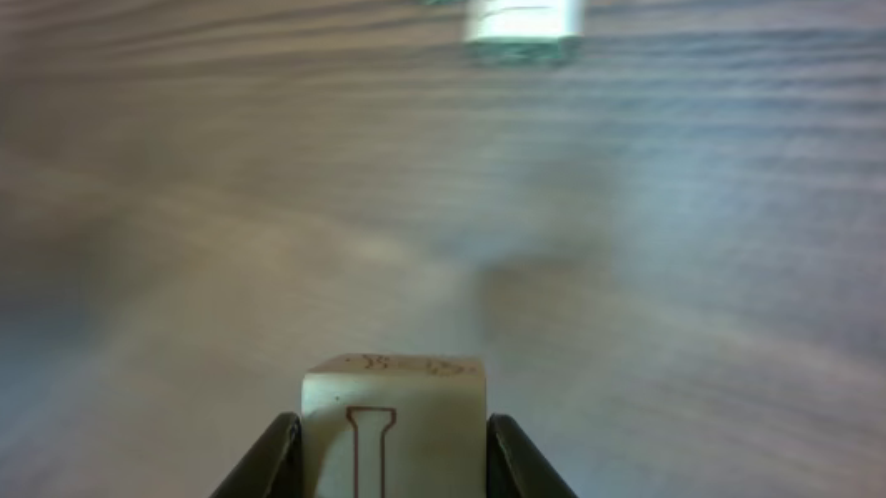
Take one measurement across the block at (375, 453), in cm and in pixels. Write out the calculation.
True size ≈ 2.8 cm
Edges: (303, 453), (485, 453)
Size in the image = 485 − 303 = 182 px
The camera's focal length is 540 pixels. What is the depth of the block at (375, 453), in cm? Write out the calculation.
Depth = focal length × true size / size in the image = 540 × 2.8 / 182 = 8.3 cm
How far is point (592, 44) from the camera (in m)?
0.18
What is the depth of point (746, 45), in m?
0.17
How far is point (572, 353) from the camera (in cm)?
18.9
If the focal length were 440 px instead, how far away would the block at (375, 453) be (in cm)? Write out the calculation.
Depth = focal length × true size / size in the image = 440 × 2.8 / 182 = 6.8 cm
